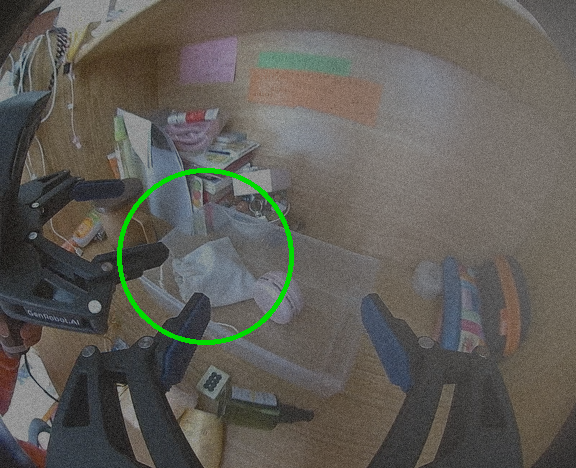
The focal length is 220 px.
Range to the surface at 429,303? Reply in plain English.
Seen from the camera, the surface at 429,303 lies at a depth of 30.0 centimeters.

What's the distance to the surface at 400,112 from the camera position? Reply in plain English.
The surface at 400,112 appears at a camera distance of 23.4 centimeters.

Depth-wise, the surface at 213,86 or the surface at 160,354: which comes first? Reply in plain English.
The surface at 213,86 and the surface at 160,354 differ in depth, and the closer of them is the surface at 160,354.

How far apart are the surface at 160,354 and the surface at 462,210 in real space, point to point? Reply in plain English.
Between the surface at 160,354 and the surface at 462,210, the distance is 38.4 centimeters.

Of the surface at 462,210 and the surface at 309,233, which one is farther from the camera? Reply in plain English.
When the surface at 309,233 and the surface at 462,210 are compared by camera distance, the farther is the surface at 309,233.

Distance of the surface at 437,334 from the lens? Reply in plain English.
The surface at 437,334 sits 23.9 centimeters from the camera.

